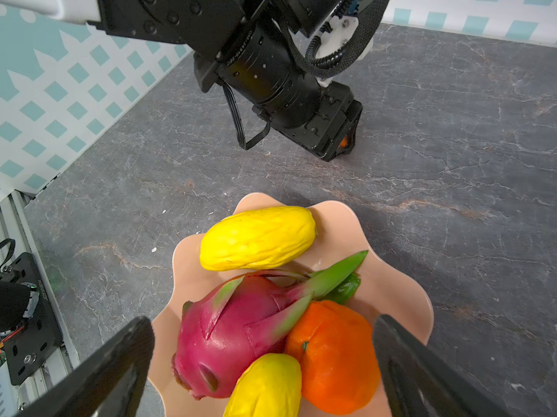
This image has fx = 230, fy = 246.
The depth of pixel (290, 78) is two hundred one millimetres.
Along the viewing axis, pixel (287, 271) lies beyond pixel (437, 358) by one hundred sixty-eight millimetres.
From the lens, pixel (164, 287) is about three hundred fourteen millimetres away.
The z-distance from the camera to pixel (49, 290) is three hundred fifty-four millimetres.
